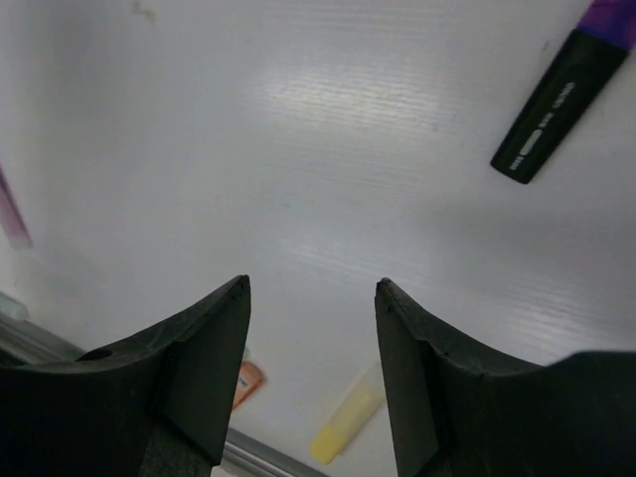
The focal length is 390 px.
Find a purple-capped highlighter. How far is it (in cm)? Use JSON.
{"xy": [552, 104], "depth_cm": 19.2}
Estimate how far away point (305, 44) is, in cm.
25.2
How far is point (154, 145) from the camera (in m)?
0.336
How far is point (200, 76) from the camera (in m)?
0.294
